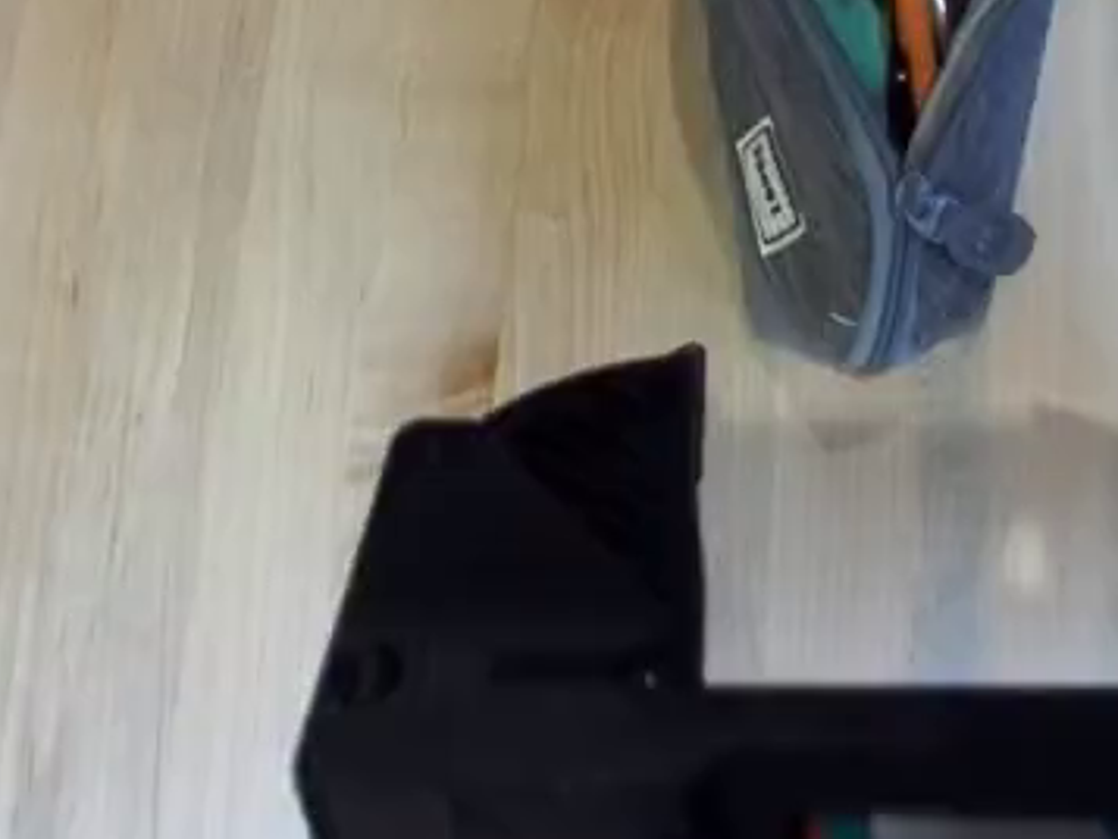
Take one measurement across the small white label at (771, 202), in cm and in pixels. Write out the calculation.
Actual size ~ 3.7 cm
Edge pixels: (748, 131), (785, 244)
Size in pixels = sqrt((785 - 748)**2 + (244 - 131)**2) = 119 px
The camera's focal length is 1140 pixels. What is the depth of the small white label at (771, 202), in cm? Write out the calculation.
Distance from the camera = focal length * actual size / size in pixels = 1140 * 3.7 / 119 = 35.4 cm
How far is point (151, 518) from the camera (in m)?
0.373
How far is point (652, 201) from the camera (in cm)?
38.1
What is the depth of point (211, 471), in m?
0.374
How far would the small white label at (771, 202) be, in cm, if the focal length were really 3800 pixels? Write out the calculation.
Distance from the camera = focal length * actual size / size in pixels = 3800 * 3.7 / 119 = 118.2 cm
